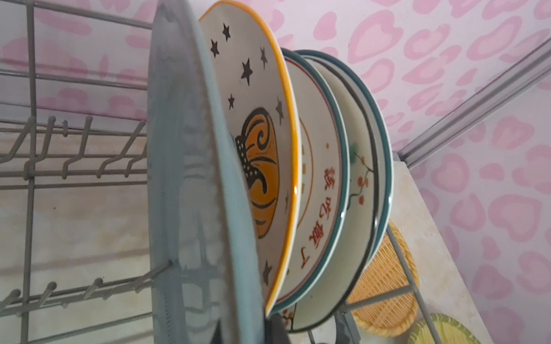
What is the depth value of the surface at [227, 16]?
~0.210 meters

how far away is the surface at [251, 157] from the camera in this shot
~0.209 meters

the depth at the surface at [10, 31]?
~0.274 meters

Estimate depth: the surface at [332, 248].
~0.203 meters

